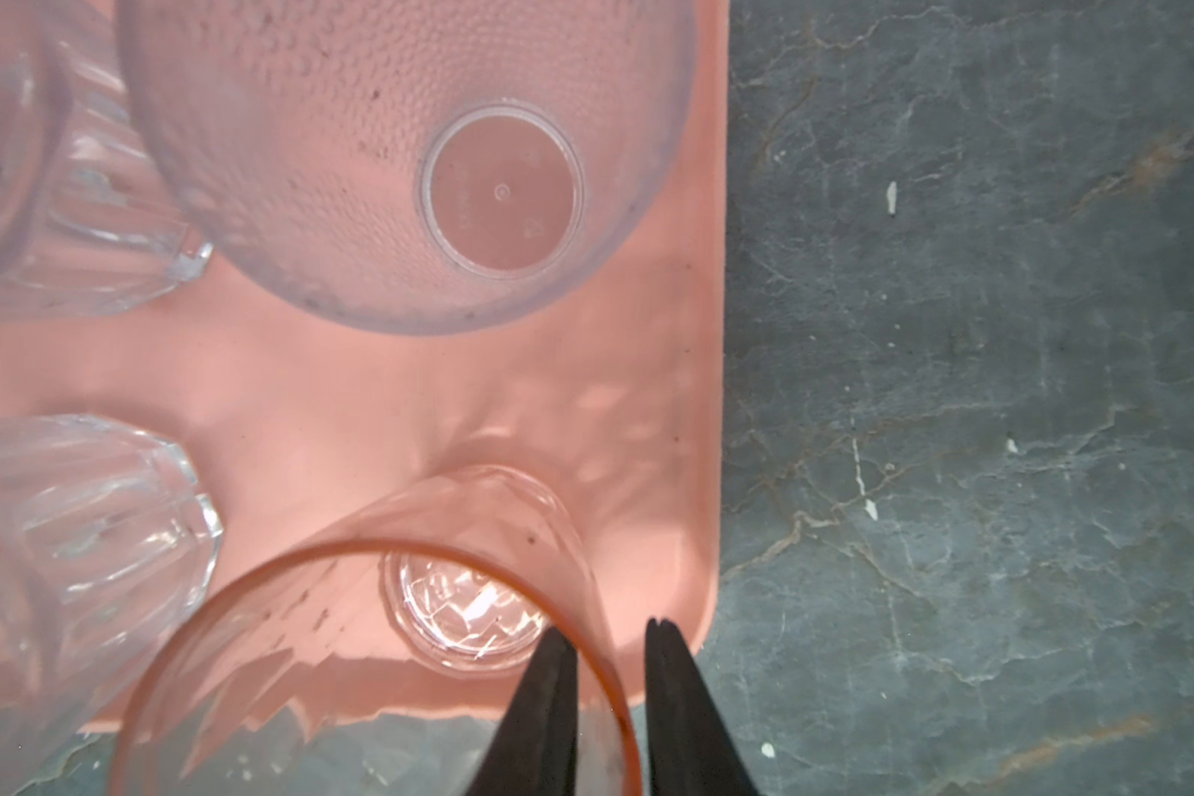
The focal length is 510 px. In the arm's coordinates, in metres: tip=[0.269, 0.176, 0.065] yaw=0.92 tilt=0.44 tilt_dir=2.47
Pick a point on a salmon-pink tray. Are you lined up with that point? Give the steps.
Salmon-pink tray: at (316, 413)
Where the gripper would land: (602, 647)
Offset right in the image: about -0.082 m
Offset up in the image: about 0.035 m
Image right, in the arm's axes = (cos(yaw), sin(yaw)) = (cos(0.92), sin(0.92)) = (0.606, 0.796)
Image up, in the arm's axes = (-sin(yaw), cos(yaw)) = (-0.796, 0.606)
Move = offset right * image right + offset up * image up = -0.082 * (0.606, 0.796) + 0.035 * (-0.796, 0.606) = (-0.078, -0.044) m
Target = tip + move = (0.269, 0.176) + (-0.078, -0.044) = (0.191, 0.132) m
Length of the move = sqrt((-0.078)^2 + (-0.044)^2) = 0.090 m
Lined up (within 0.02 m)? 0.090 >= 0.02, so no
